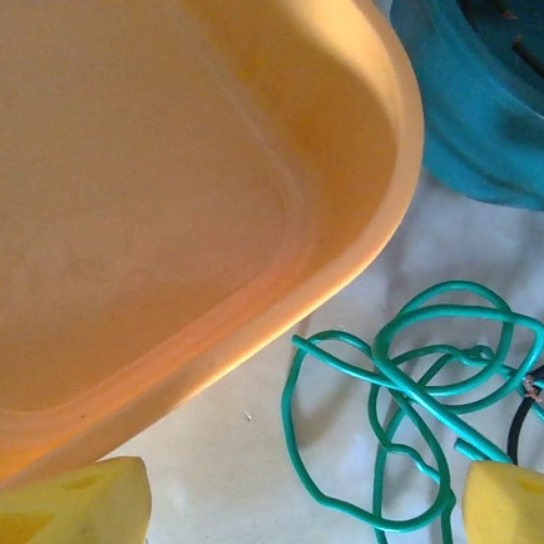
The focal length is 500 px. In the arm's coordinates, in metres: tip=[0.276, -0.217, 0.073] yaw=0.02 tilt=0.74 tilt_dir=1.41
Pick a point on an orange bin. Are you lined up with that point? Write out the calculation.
Orange bin: pixel (151, 181)
Where the gripper would land, going straight down: (274, 468)
Gap right in the picture ~ -0.043 m
Gap up in the picture ~ 0.091 m
Picture right, in the arm's axes = (cos(yaw), sin(yaw)) = (cos(0.02), sin(0.02)) = (1.000, 0.020)
Picture up, in the arm's axes = (-sin(yaw), cos(yaw)) = (-0.020, 1.000)
Move = gap right * picture right + gap up * picture up = -0.043 * (1.000, 0.020) + 0.091 * (-0.020, 1.000) = (-0.045, 0.090) m
Goal = tip + move = (0.276, -0.217) + (-0.045, 0.090) = (0.231, -0.127) m
Length of the move = sqrt((-0.045)**2 + 0.090**2) = 0.101 m
Lined up (within 0.02 m)? 0.101 >= 0.02, so no
